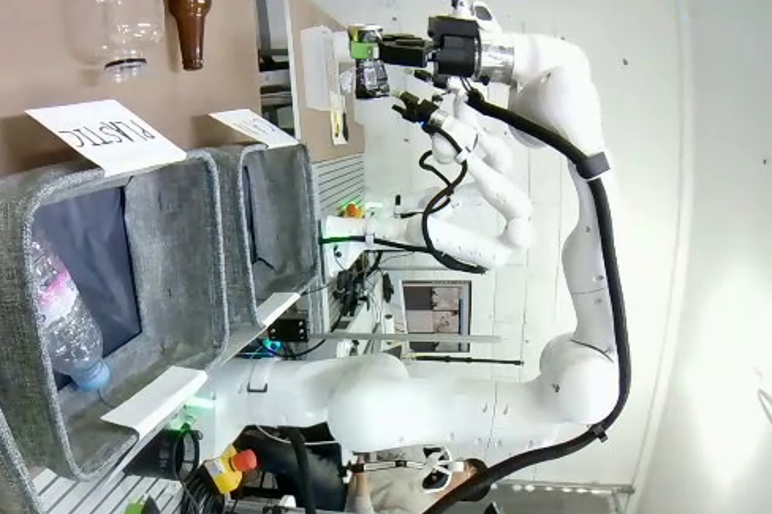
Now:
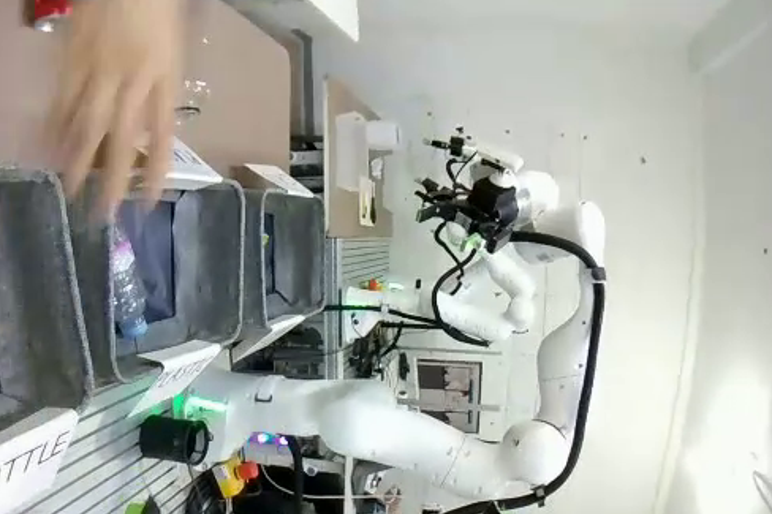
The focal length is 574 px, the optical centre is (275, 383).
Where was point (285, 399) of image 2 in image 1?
[283, 386]
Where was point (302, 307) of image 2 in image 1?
[293, 276]
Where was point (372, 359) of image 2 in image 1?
[356, 288]
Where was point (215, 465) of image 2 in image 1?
[208, 461]
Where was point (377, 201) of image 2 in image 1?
[348, 116]
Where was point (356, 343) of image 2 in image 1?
[340, 277]
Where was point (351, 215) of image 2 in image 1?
[324, 137]
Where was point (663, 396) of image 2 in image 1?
[656, 303]
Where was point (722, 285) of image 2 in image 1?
[715, 192]
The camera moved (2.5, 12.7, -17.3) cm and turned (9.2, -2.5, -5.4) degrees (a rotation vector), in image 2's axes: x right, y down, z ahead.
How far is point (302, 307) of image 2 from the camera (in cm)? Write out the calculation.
Same point in image 1: (293, 276)
Lens distortion: small
Without the rotation = (293, 276) rotated by (-9.2, 2.5, 5.4) degrees = (323, 372)
Disparity in y = 372 - 307 = 65 px
Pixels from centre = 372 - 383 = -11 px
Depth = (focal length * move down - pixels from centre * move ahead) / disparity = (574 * 12.7 - (-11) * (-17.3)) / 65 = (7289.8 - 190.3) / 65 = 7099.5 / 65 = 109.2 cm
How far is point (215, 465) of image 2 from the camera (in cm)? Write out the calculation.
Same point in image 1: (208, 461)
Lens distortion: small
Without the rotation = (208, 461) rotated by (-9.2, 2.5, 5.4) degrees = (220, 551)
Disparity in y = 551 - 465 = 86 px
Pixels from centre = 551 - 383 = 168 px
Depth = (focal length * move down - pixels from centre * move ahead) / disparity = (574 * 12.7 - 168 * (-17.3)) / 86 = (7289.8 - (-2906.4)) / 86 = 10196.2 / 86 = 118.6 cm
